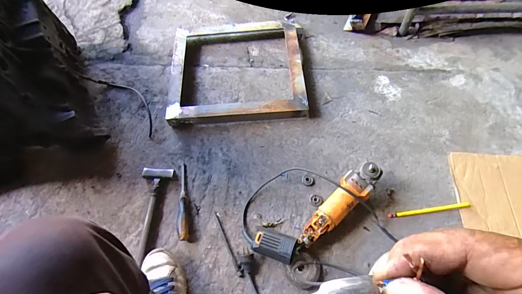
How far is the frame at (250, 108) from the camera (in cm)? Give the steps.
Edge pixels: (170, 77), (304, 77)
True span across the view ≈ 41.7 cm
Apparent span = 304 − 170 = 134 px
Focal length ≈ 290 px
Depth = focal length × true span ÷ apparent span = 290 × 41.7 ÷ 134 = 90.2 cm
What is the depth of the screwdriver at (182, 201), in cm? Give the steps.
Edge pixels: (182, 162), (184, 240)
True span across the view ≈ 19.6 cm
Apparent span = √((184 − 182)² + (240 − 162)²) = 78 px
Depth = focal length × true span ÷ apparent span = 290 × 19.6 ÷ 78 = 72.9 cm
